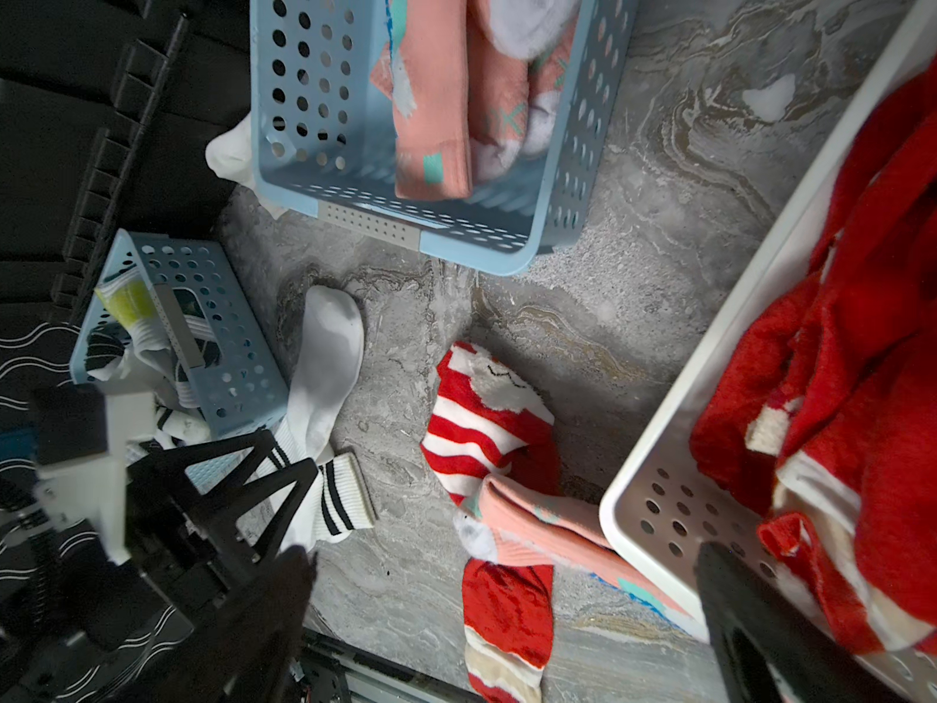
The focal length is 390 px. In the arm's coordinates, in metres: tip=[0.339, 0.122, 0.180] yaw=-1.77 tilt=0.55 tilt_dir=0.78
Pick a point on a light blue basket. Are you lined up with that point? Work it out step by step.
Light blue basket: at (321, 135)
Going straight down, the gripper lands at: (636, 388)
Error right in the picture ≈ -0.224 m
Error up in the picture ≈ 0.157 m
Picture right, in the arm's axes = (cos(yaw), sin(yaw)) = (cos(-1.77), sin(-1.77)) = (-0.198, -0.980)
Picture up, in the arm's axes = (-sin(yaw), cos(yaw)) = (0.980, -0.198)
Move = error right · picture right + error up · picture up = -0.224 · (-0.198, -0.980) + 0.157 · (0.980, -0.198) = (0.198, 0.188) m
Goal = tip + move = (0.339, 0.122) + (0.198, 0.188) = (0.537, 0.310) m
Distance to move = √(0.198² + 0.188²) = 0.273 m
Lined up (within 0.02 m)? 0.273 ≥ 0.02, so no
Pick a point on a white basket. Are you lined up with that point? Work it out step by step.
White basket: at (664, 508)
Going straight down, the gripper lands at: (636, 388)
Error right in the picture ≈ 0.024 m
Error up in the picture ≈ -0.044 m
Picture right, in the arm's axes = (cos(yaw), sin(yaw)) = (cos(-1.77), sin(-1.77)) = (-0.198, -0.980)
Picture up, in the arm's axes = (-sin(yaw), cos(yaw)) = (0.980, -0.198)
Move = error right · picture right + error up · picture up = 0.024 · (-0.198, -0.980) + (-0.044) · (0.980, -0.198) = (-0.048, -0.015) m
Goal = tip + move = (0.339, 0.122) + (-0.048, -0.015) = (0.291, 0.107) m
Distance to move = √((-0.048)² + (-0.015)²) = 0.050 m
Lined up (within 0.02 m)? 0.050 ≥ 0.02, so no
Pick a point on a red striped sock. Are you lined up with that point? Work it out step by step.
Red striped sock: at (493, 420)
Going straight down, the gripper lands at: (636, 388)
Error right in the picture ≈ -0.082 m
Error up in the picture ≈ -0.023 m
Picture right, in the arm's axes = (cos(yaw), sin(yaw)) = (cos(-1.77), sin(-1.77)) = (-0.198, -0.980)
Picture up, in the arm's axes = (-sin(yaw), cos(yaw)) = (0.980, -0.198)
Move = error right · picture right + error up · picture up = -0.082 · (-0.198, -0.980) + (-0.023) · (0.980, -0.198) = (-0.006, 0.085) m
Goal = tip + move = (0.339, 0.122) + (-0.006, 0.085) = (0.333, 0.207) m
Distance to move = √((-0.006)² + 0.085²) = 0.085 m
Lined up (within 0.02 m)? 0.085 ≥ 0.02, so no
